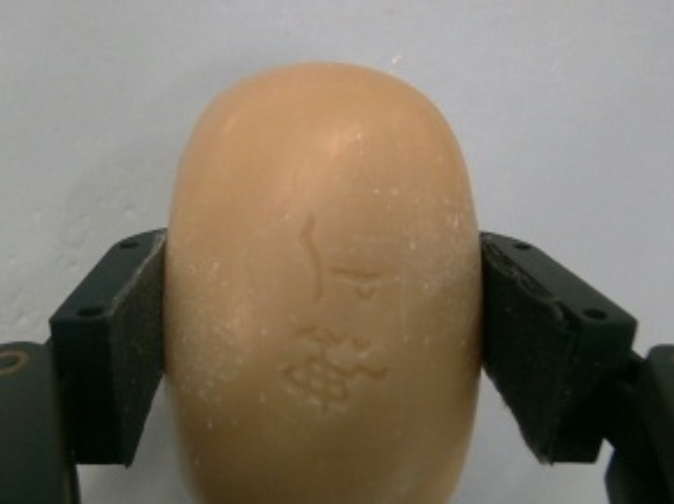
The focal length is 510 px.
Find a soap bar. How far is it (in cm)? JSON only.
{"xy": [324, 249], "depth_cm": 7.6}
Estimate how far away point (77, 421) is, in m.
0.074
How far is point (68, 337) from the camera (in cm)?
7.0
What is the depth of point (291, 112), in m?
0.080
